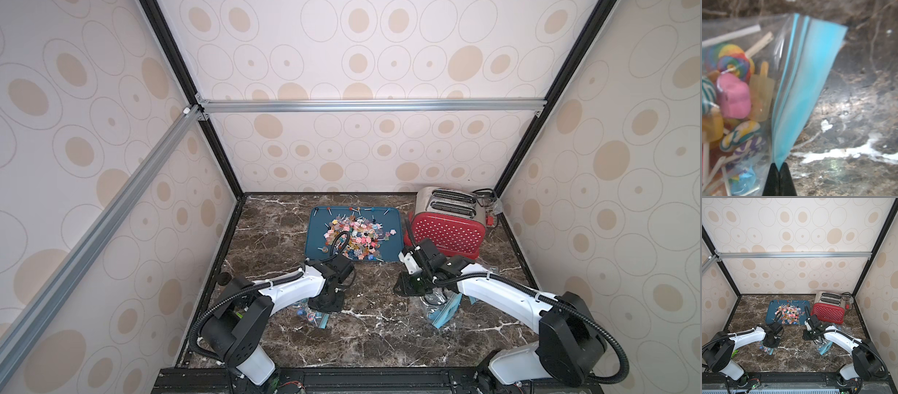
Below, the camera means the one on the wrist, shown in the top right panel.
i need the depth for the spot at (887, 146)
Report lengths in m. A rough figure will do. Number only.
0.11
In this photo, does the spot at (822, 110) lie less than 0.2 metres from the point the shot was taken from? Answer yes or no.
Yes.
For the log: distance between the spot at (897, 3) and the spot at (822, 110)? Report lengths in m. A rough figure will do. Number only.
0.07
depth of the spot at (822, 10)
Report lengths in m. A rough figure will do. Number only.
0.07
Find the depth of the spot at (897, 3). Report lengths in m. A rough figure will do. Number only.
0.07
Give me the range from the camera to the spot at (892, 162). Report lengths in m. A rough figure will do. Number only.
0.12
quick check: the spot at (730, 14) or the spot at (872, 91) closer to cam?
spot at (730, 14)
